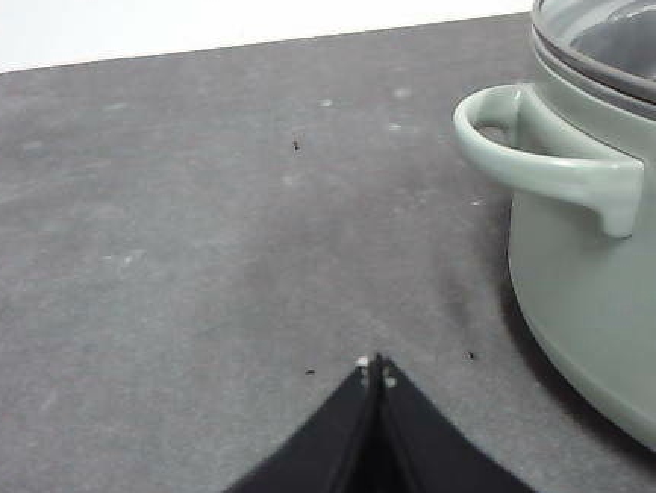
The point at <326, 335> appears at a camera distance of 33.2 cm.
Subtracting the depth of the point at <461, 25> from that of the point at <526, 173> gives -53.0 cm.
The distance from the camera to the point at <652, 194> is 18.9 cm.
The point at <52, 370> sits 33.5 cm from the camera.
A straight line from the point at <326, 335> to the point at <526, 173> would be 16.0 cm long.
